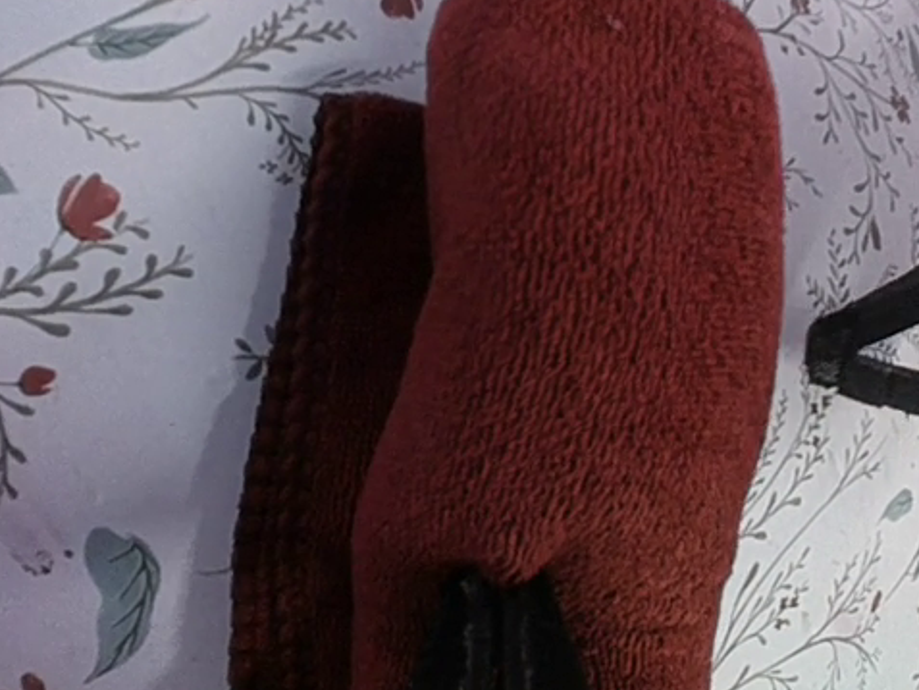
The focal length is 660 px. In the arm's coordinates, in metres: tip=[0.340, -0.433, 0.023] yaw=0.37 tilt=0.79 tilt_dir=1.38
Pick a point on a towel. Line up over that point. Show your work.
Towel: pixel (563, 424)
Going straight down, the gripper lands at: (497, 594)
Gap right in the image: about -0.003 m
Gap up in the image: about 0.028 m
Image right, in the arm's axes = (cos(yaw), sin(yaw)) = (cos(0.37), sin(0.37)) = (0.932, 0.362)
Image up, in the arm's axes = (-sin(yaw), cos(yaw)) = (-0.362, 0.932)
Move = gap right * image right + gap up * image up = -0.003 * (0.932, 0.362) + 0.028 * (-0.362, 0.932) = (-0.013, 0.025) m
Goal = tip + move = (0.340, -0.433) + (-0.013, 0.025) = (0.327, -0.408) m
Length of the move = sqrt((-0.013)^2 + 0.025^2) = 0.028 m
Lined up already (within 0.02 m)? 0.028 >= 0.02, so no
